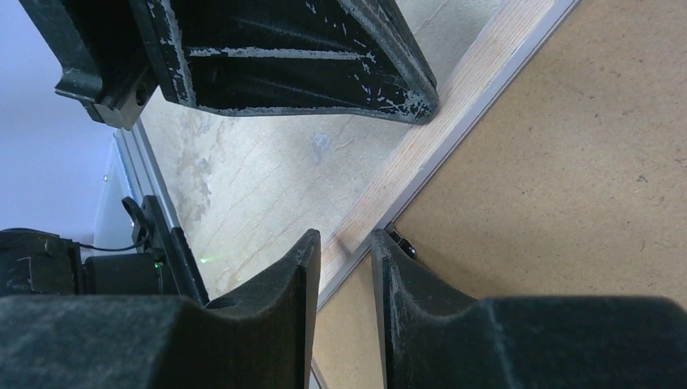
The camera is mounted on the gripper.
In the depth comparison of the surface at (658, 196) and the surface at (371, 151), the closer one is the surface at (658, 196).
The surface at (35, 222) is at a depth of 54 cm.
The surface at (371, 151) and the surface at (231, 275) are 16 cm apart.
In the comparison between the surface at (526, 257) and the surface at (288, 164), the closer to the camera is the surface at (526, 257).
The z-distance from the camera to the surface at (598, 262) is 10 cm.
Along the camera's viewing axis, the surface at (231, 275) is 27 cm out.
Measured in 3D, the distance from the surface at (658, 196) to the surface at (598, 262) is 2 cm.
